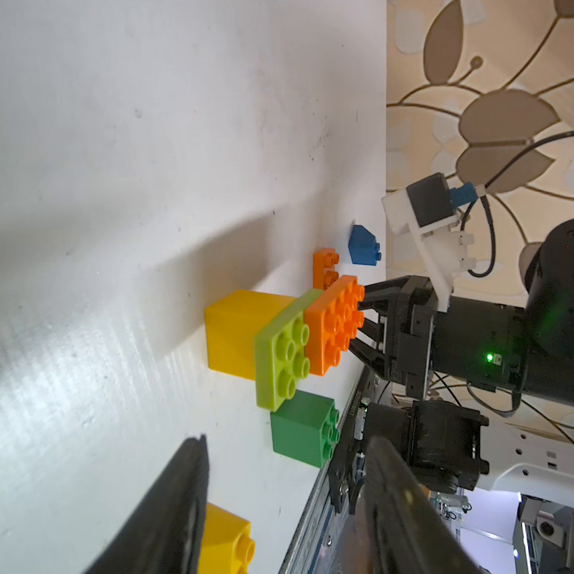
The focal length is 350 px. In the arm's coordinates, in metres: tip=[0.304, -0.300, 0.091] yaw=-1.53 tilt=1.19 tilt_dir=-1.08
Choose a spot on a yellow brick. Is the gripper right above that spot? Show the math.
Yellow brick: at (245, 312)
Where the gripper would land: (98, 404)
Gap right in the picture ≈ 0.063 m
Gap up in the picture ≈ 0.021 m
Picture right, in the arm's axes = (cos(yaw), sin(yaw)) = (cos(-1.53), sin(-1.53)) = (0.041, -0.999)
Picture up, in the arm's axes = (-sin(yaw), cos(yaw)) = (0.999, 0.041)
Move = gap right × picture right + gap up × picture up = 0.063 × (0.041, -0.999) + 0.021 × (0.999, 0.041) = (0.024, -0.062) m
Goal = tip + move = (0.304, -0.300) + (0.024, -0.062) = (0.328, -0.362) m
Length of the move = √(0.024² + (-0.062)²) = 0.066 m
Lined up (within 0.02 m)? 0.066 ≥ 0.02, so no
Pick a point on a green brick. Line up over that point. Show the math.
Green brick: at (305, 421)
Where the gripper would land: (98, 404)
Gap right in the picture ≈ 0.138 m
Gap up in the picture ≈ -0.064 m
Picture right, in the arm's axes = (cos(yaw), sin(yaw)) = (cos(-1.53), sin(-1.53)) = (0.041, -0.999)
Picture up, in the arm's axes = (-sin(yaw), cos(yaw)) = (0.999, 0.041)
Move = gap right × picture right + gap up × picture up = 0.138 × (0.041, -0.999) + (-0.064) × (0.999, 0.041) = (-0.058, -0.140) m
Goal = tip + move = (0.304, -0.300) + (-0.058, -0.140) = (0.246, -0.440) m
Length of the move = √((-0.058)² + (-0.140)²) = 0.152 m
Lined up to begin with (within 0.02 m)? 0.152 ≥ 0.02, so no
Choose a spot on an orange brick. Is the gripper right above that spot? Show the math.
Orange brick: at (333, 318)
Where the gripper would land: (98, 404)
Gap right in the picture ≈ 0.079 m
Gap up in the picture ≈ 0.019 m
Picture right, in the arm's axes = (cos(yaw), sin(yaw)) = (cos(-1.53), sin(-1.53)) = (0.041, -0.999)
Picture up, in the arm's axes = (-sin(yaw), cos(yaw)) = (0.999, 0.041)
Move = gap right × picture right + gap up × picture up = 0.079 × (0.041, -0.999) + 0.019 × (0.999, 0.041) = (0.022, -0.078) m
Goal = tip + move = (0.304, -0.300) + (0.022, -0.078) = (0.326, -0.378) m
Length of the move = √(0.022² + (-0.078)²) = 0.081 m
Lined up (within 0.02 m)? 0.081 ≥ 0.02, so no
